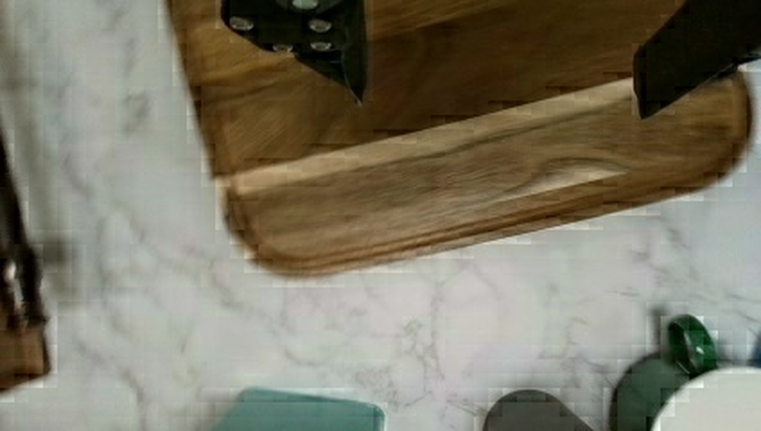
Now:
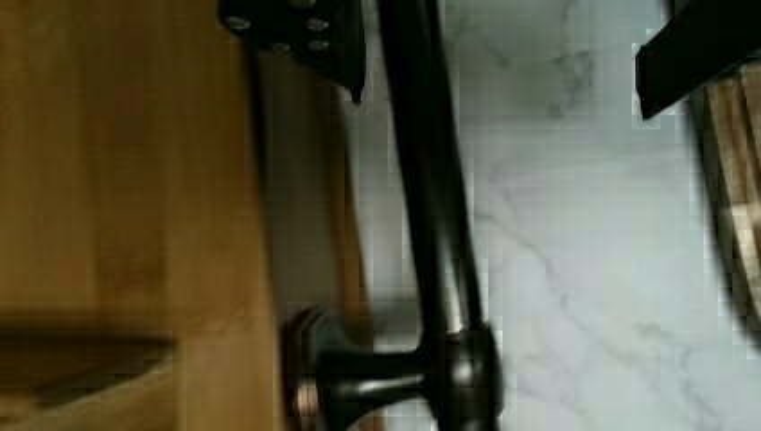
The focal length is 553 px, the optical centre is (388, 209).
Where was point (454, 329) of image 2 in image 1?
[0, 248]
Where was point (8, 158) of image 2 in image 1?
out of view
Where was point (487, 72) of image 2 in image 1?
[91, 103]
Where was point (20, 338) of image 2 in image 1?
out of view
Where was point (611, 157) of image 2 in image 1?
[164, 152]
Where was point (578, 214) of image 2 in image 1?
[147, 187]
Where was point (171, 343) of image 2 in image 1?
out of view
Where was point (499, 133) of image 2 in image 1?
[100, 140]
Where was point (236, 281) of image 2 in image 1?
out of view
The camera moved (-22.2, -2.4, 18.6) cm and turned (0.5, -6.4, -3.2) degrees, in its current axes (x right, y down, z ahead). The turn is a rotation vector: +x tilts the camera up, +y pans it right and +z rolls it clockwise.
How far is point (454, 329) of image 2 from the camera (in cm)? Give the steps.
Same point in image 1: (0, 248)
Lens distortion: small
Corrected for the turn = (0, 248) rotated by (-0.5, 6.4, 3.2) degrees = (84, 231)
Disparity in x = 84 - 454 = -370 px
Pixels from centre = 84 - 388 = -304 px
Depth = (focal length × move right - pixels from centre × move ahead) / disparity = (553 × (-22.2) - (-304) × 18.6) / (-370) = (-12276.6 - (-5654.4)) / (-370) = -6622.2 / (-370) = 17.9 cm
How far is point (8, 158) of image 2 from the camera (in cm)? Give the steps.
Same point in image 1: out of view, so can't triangulate
Estimated depth ≈ 15.7 cm
